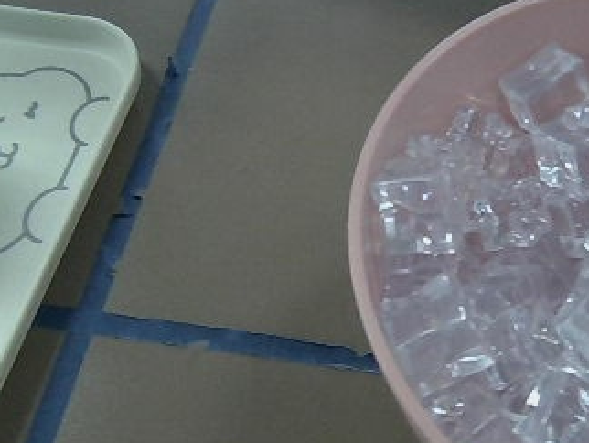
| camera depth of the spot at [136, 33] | 44cm |
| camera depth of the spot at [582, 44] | 30cm |
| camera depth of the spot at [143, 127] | 41cm |
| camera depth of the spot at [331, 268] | 37cm |
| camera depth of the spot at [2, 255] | 37cm |
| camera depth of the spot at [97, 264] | 37cm |
